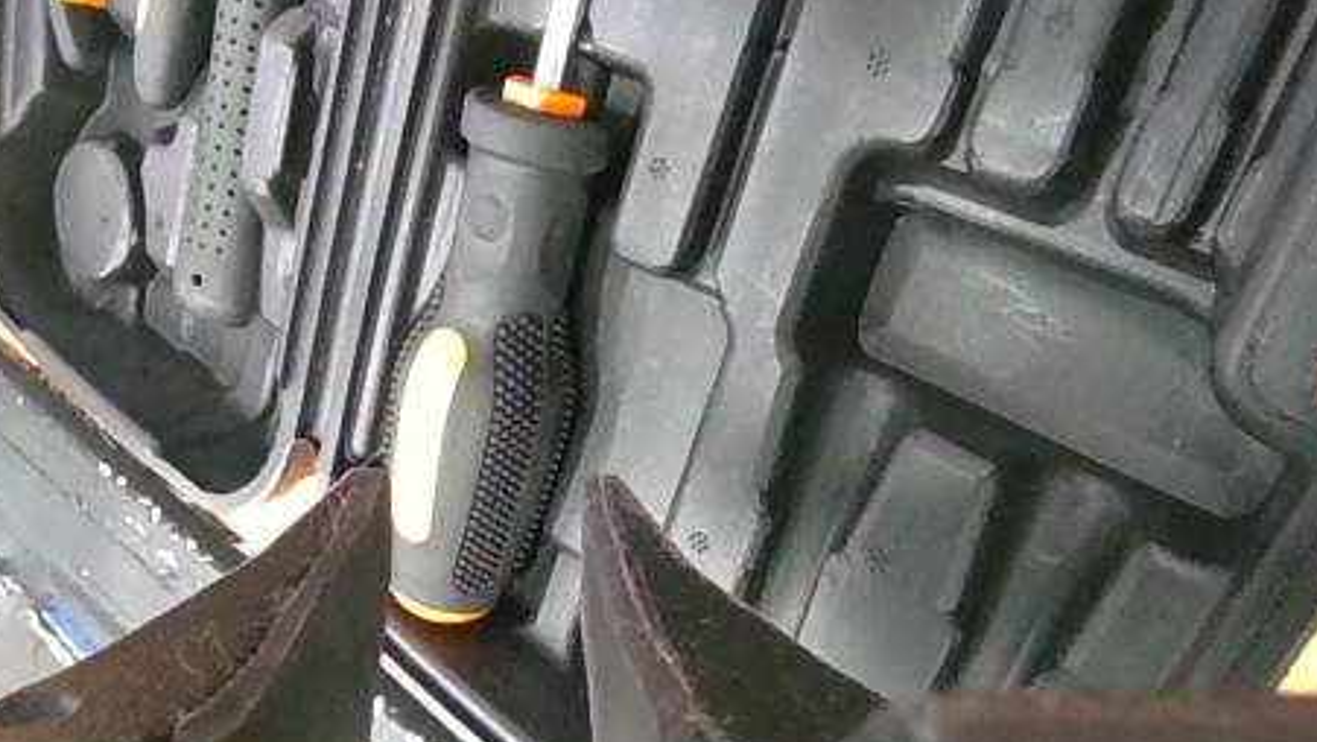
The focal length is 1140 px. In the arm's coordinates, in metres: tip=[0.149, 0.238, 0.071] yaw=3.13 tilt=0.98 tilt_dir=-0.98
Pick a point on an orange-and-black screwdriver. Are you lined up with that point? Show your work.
Orange-and-black screwdriver: at (492, 375)
Where the gripper would land, going straight down: (653, 456)
Offset right in the picture ≈ -0.025 m
Offset up in the picture ≈ 0.012 m
Picture right, in the arm's axes = (cos(yaw), sin(yaw)) = (cos(3.13), sin(3.13)) = (-1.000, 0.012)
Picture up, in the arm's axes = (-sin(yaw), cos(yaw)) = (-0.012, -1.000)
Move = offset right × picture right + offset up × picture up = -0.025 × (-1.000, 0.012) + 0.012 × (-0.012, -1.000) = (0.025, -0.012) m
New position = tip + move = (0.149, 0.238) + (0.025, -0.012) = (0.174, 0.226) m
Length of the move = √(0.025² + (-0.012)²) = 0.028 m
Lined up (within 0.02 m)? 0.028 ≥ 0.02, so no
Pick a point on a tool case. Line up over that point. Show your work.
Tool case: at (1029, 27)
Where the gripper would land, going straight down: (653, 456)
Offset right in the picture ≈ 0.055 m
Offset up in the picture ≈ 0.061 m
Picture right, in the arm's axes = (cos(yaw), sin(yaw)) = (cos(3.13), sin(3.13)) = (-1.000, 0.012)
Picture up, in the arm's axes = (-sin(yaw), cos(yaw)) = (-0.012, -1.000)
Move = offset right × picture right + offset up × picture up = 0.055 × (-1.000, 0.012) + 0.061 × (-0.012, -1.000) = (-0.056, -0.060) m
New position = tip + move = (0.149, 0.238) + (-0.056, -0.060) = (0.093, 0.178) m
Length of the move = √((-0.056)² + (-0.060)²) = 0.082 m
Lined up to begin with (within 0.02 m)? 0.082 ≥ 0.02, so no
